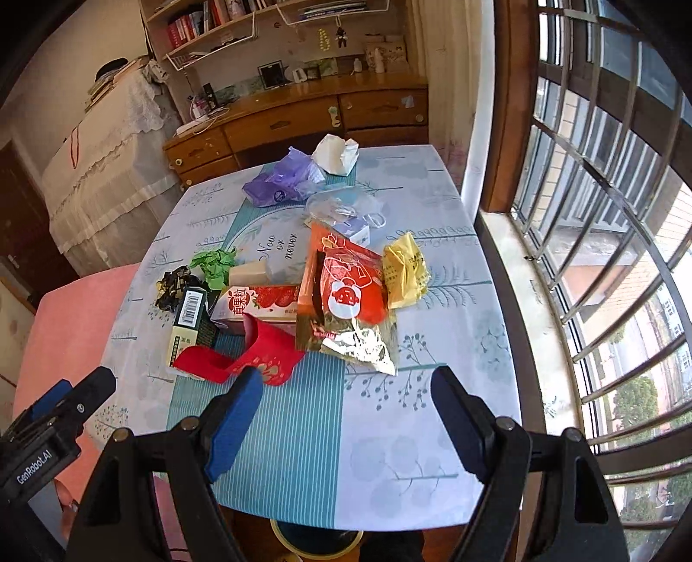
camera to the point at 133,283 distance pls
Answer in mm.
421 millimetres.
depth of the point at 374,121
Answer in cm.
85 centimetres.
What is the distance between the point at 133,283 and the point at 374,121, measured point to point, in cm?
95 centimetres.
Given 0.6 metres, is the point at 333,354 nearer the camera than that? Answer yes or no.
Yes.
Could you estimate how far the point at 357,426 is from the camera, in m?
0.24 metres.
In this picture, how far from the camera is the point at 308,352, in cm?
29 centimetres.
